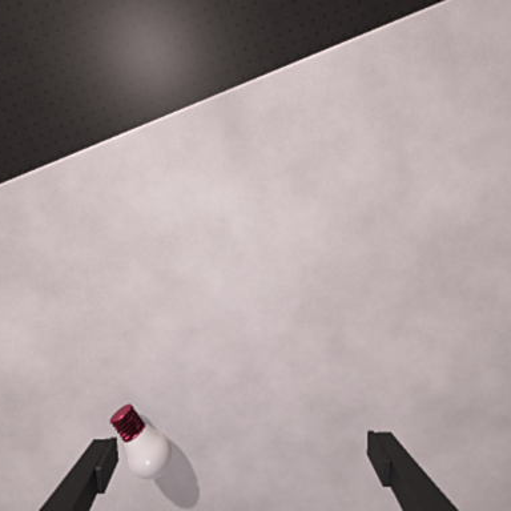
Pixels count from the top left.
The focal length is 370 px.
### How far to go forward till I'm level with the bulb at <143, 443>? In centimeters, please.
8.0 centimeters.

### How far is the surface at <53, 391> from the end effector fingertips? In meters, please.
0.168 meters.

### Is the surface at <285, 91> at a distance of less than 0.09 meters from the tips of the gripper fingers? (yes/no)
No.

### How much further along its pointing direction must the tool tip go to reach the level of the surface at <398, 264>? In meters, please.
0.104 meters.

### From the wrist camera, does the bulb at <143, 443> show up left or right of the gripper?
Left.

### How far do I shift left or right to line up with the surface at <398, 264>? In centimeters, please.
10.3 centimeters right.

